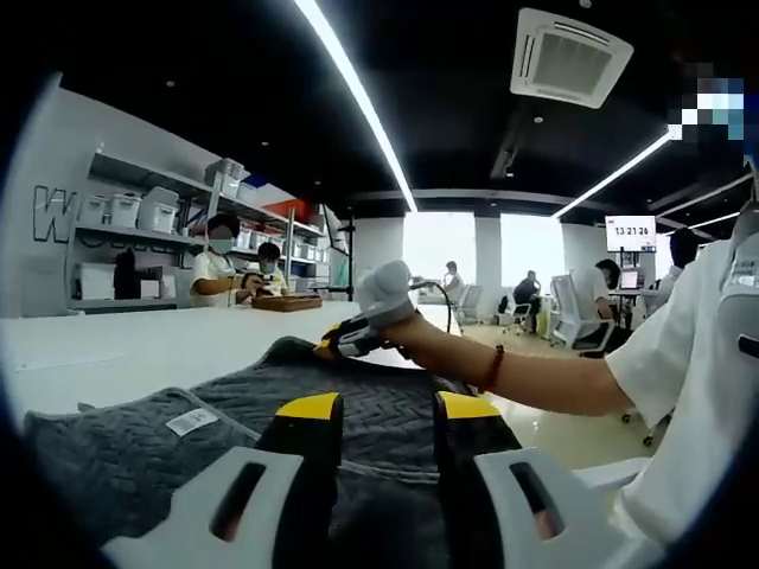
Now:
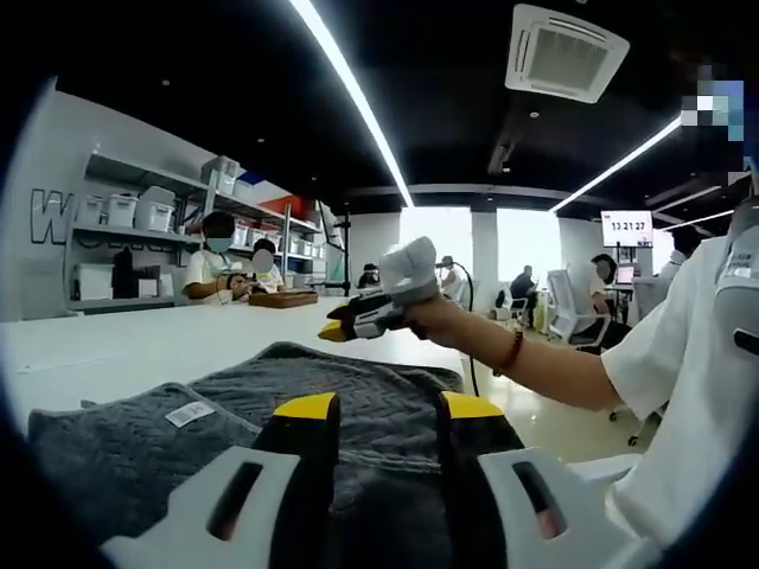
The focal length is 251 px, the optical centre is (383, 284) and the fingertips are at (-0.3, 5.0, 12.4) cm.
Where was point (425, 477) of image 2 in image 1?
[436, 488]
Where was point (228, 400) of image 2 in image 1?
[232, 407]
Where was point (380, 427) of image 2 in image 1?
[393, 436]
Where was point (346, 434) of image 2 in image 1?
[358, 444]
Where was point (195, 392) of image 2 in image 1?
[197, 399]
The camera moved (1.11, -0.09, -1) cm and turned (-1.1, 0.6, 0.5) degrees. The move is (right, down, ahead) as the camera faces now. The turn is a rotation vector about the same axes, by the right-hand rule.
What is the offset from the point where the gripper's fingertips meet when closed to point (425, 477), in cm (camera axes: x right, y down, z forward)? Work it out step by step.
Same point in image 1: (436, 488)
Lens distortion: too large to triangulate
Depth ≈ 13.0 cm
Right of the camera ≈ 2.8 cm
Down from the camera ≈ 13.1 cm
From the fingertips = (right, down, depth) - fingertips = (2.8, 13.1, 13.0) - (-0.3, 5.0, 12.4) = (3.1, 8.1, 0.6) cm
Between the fingers? no
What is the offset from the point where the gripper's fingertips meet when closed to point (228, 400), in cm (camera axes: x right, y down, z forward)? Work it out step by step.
Same point in image 1: (232, 407)
Lens distortion: too large to triangulate
Depth ≈ 22.3 cm
Right of the camera ≈ -17.7 cm
Down from the camera ≈ 13.2 cm
From the fingertips = (right, down, depth) - fingertips = (-17.7, 13.2, 22.3) - (-0.3, 5.0, 12.4) = (-17.4, 8.2, 9.9) cm
Between the fingers? no
